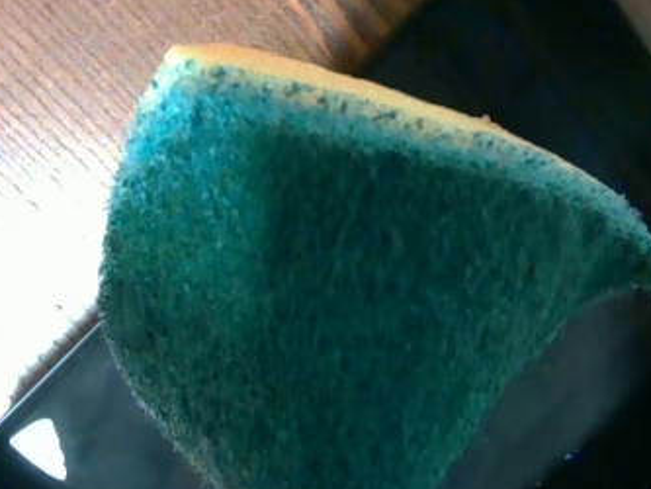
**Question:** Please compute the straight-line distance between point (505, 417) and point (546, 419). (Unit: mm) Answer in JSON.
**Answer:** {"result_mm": 18}

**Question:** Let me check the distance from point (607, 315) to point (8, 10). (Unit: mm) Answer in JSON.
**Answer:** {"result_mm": 243}

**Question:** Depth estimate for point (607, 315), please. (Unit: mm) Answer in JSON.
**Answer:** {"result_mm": 255}

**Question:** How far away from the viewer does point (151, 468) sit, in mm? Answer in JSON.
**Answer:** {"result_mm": 241}

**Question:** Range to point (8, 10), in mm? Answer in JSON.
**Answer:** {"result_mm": 203}

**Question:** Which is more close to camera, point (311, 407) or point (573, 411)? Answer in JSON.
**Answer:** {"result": "point (311, 407)"}

